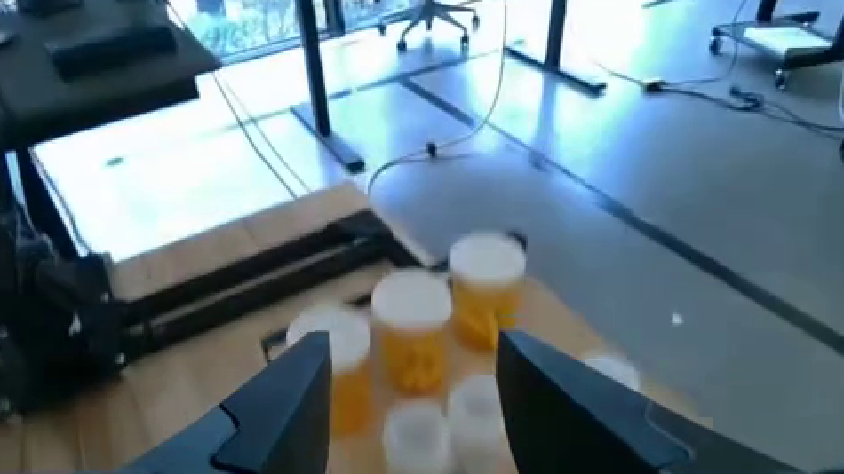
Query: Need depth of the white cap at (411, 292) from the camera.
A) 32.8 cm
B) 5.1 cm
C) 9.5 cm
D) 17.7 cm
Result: A
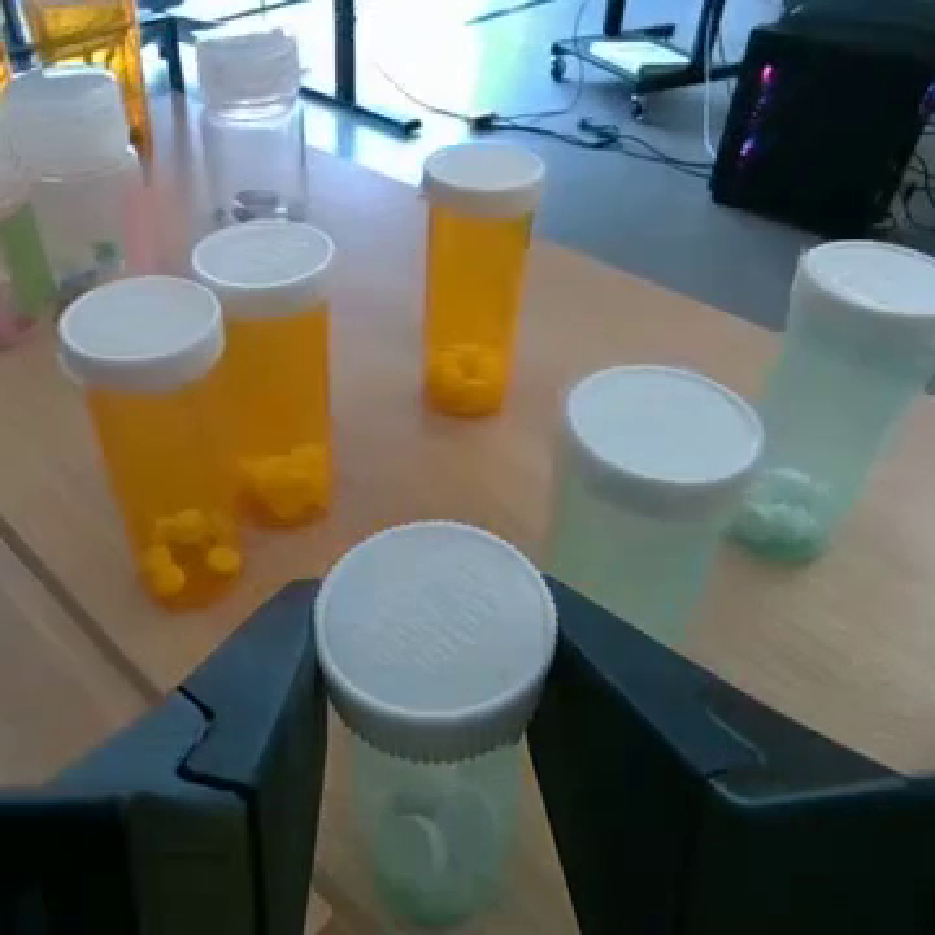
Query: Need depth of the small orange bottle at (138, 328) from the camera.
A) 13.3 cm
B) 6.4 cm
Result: A
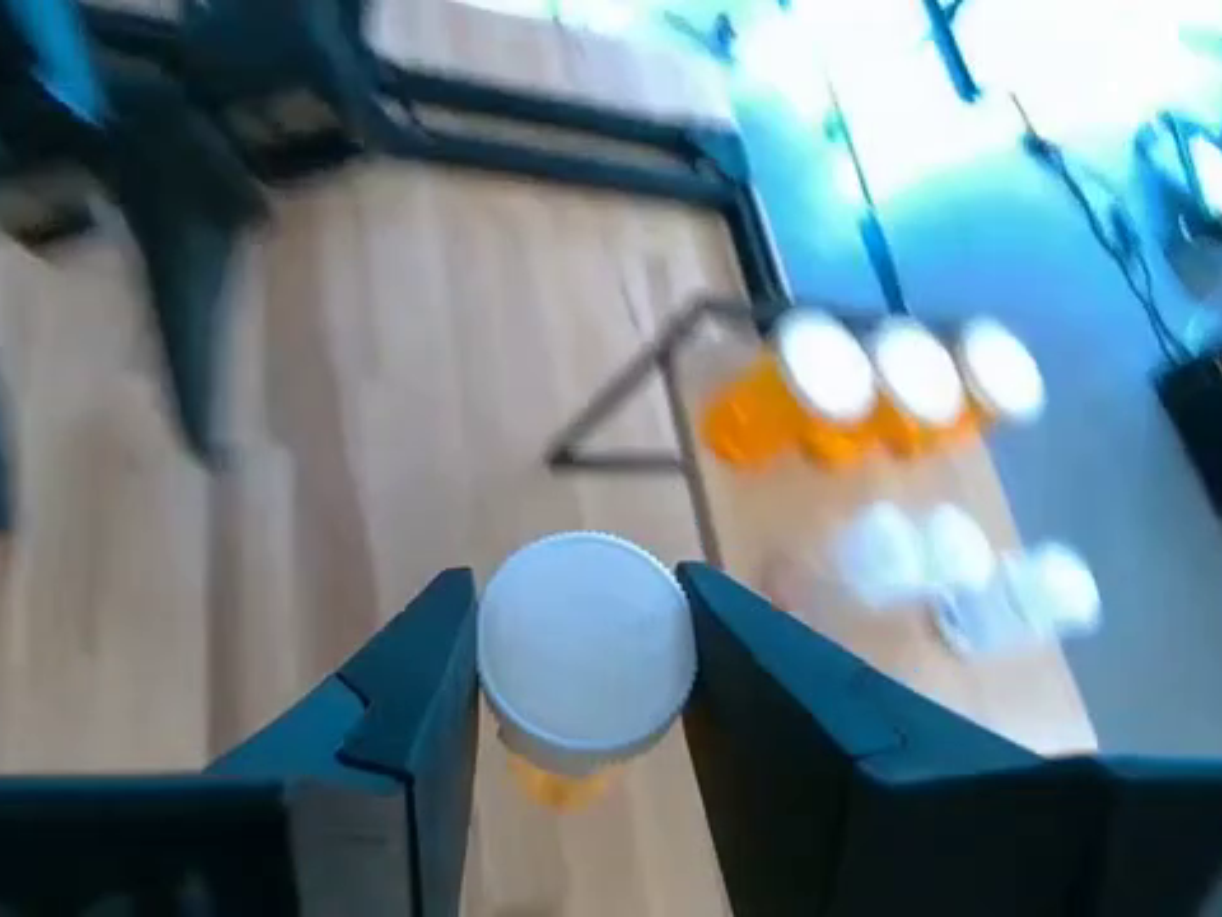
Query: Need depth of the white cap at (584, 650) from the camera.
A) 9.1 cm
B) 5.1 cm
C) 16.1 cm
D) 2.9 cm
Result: A
